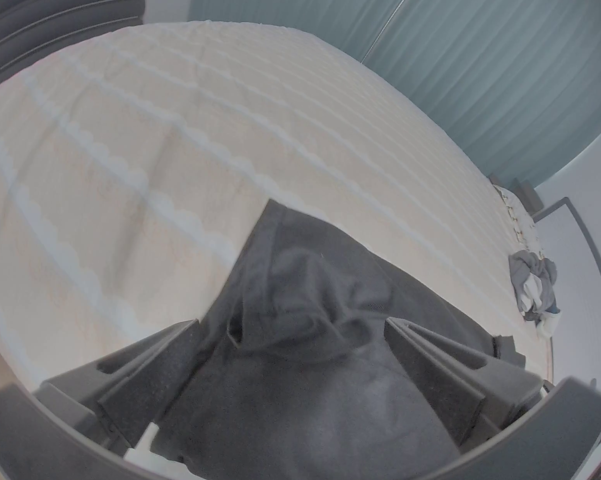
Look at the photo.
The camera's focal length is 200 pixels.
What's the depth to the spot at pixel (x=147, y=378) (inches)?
2.0 inches
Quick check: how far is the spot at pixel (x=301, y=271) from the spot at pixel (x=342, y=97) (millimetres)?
419 millimetres
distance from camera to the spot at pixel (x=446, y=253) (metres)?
0.276 metres
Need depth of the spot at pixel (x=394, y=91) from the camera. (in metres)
0.773 metres
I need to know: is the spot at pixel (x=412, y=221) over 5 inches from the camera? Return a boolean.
true
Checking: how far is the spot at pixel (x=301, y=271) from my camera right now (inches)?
5.5 inches
